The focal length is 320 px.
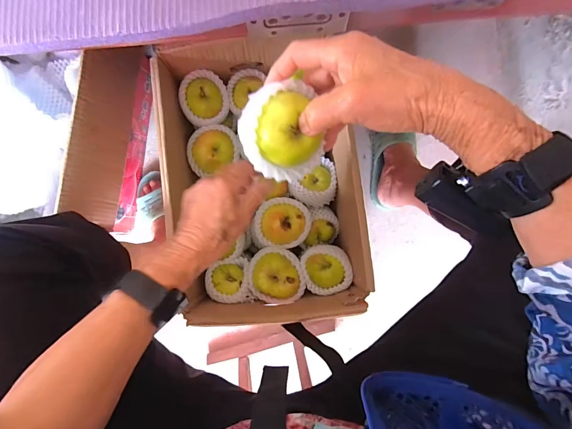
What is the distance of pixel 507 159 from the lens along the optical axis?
0.204 metres

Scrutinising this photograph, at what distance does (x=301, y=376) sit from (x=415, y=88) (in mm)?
538

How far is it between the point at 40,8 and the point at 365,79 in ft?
1.040

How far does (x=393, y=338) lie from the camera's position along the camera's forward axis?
0.389 meters

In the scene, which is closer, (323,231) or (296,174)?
(296,174)

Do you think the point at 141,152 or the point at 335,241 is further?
the point at 141,152

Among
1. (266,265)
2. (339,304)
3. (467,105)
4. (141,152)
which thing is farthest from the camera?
(141,152)

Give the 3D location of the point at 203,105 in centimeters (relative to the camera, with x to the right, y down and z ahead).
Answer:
(-14.1, -18.5, 53.4)

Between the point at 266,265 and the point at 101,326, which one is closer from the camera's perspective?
the point at 101,326

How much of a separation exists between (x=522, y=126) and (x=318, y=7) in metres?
0.183

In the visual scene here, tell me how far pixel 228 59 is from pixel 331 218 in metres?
0.318

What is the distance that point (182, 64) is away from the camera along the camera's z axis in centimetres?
50.0

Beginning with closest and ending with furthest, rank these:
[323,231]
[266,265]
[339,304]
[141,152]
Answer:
[339,304], [266,265], [323,231], [141,152]

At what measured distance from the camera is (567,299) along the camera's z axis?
0.212 m

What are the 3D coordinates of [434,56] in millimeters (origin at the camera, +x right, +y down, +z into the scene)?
(331, -353, 750)

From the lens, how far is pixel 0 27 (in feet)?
0.942

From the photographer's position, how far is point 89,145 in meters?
0.492

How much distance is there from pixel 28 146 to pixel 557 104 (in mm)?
910

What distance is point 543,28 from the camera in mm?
610

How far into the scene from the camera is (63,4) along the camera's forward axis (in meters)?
0.288

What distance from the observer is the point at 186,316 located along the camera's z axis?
0.444 m

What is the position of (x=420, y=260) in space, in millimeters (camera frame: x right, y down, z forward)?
(277, 97, 696)

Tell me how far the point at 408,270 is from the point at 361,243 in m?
0.302
